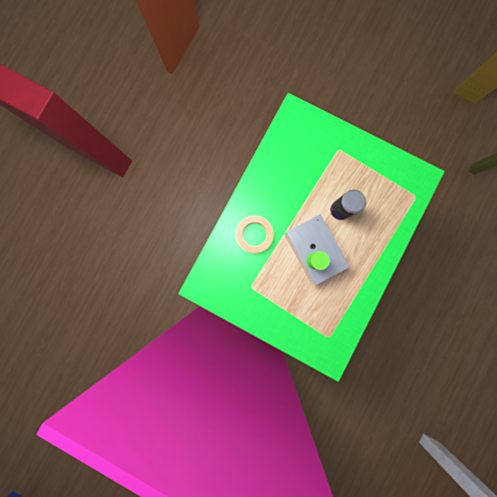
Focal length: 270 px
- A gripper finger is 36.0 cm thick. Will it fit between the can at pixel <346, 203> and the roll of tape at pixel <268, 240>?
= no
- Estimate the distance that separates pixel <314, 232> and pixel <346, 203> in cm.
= 12.1
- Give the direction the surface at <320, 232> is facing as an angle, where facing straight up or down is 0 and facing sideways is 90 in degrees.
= 0
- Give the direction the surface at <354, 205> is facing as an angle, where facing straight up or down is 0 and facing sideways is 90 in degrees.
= 0
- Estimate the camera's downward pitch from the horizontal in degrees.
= 86
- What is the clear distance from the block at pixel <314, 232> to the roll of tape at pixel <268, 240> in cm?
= 3.5
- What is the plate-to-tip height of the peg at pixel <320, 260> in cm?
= 6.0
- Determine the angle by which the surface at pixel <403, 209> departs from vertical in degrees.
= 90
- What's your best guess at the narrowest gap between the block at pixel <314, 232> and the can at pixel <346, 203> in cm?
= 4.7
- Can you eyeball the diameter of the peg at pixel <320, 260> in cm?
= 5.0
